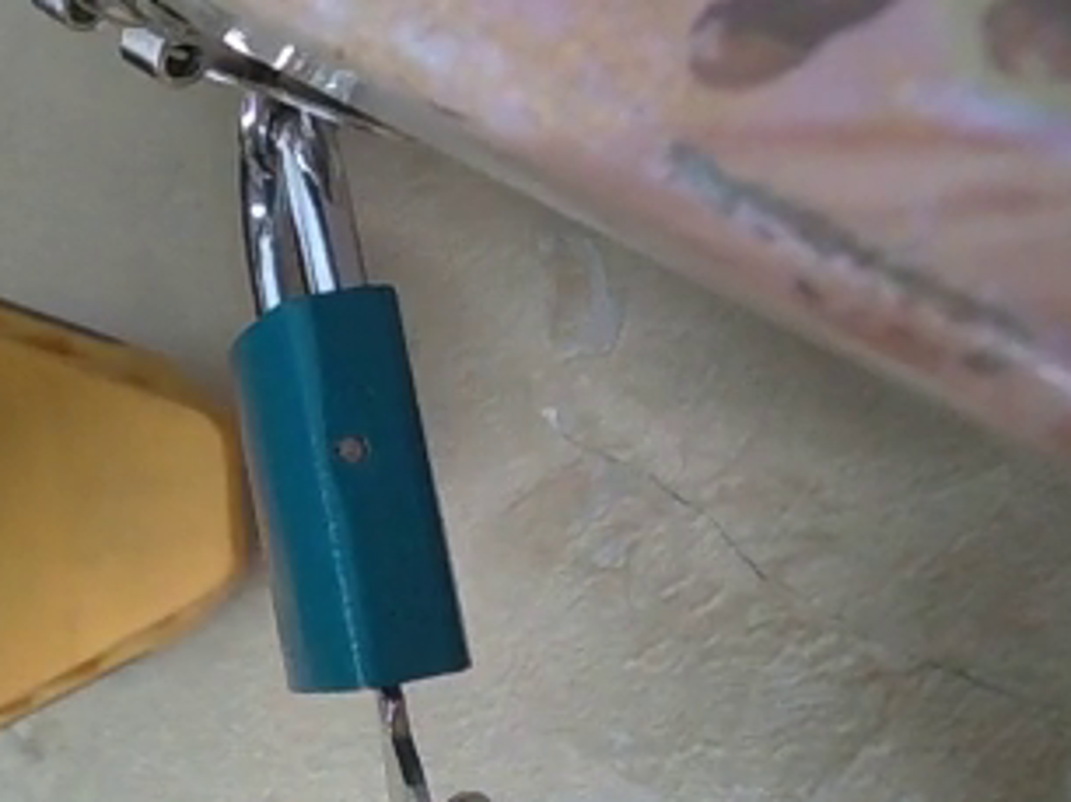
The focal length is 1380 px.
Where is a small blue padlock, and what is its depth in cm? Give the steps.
Location: (323, 372)
Edge pixels: (262, 97), (383, 687)
Span in the image = sqrt((383 - 262)**2 + (687 - 97)**2) = 602 px
Actual span ~ 3.8 cm
Depth = focal length * actual span / span in the image = 1380 * 3.8 / 602 = 8.7 cm
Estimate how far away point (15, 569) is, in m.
0.14
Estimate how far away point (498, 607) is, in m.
0.14
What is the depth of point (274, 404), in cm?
8.6
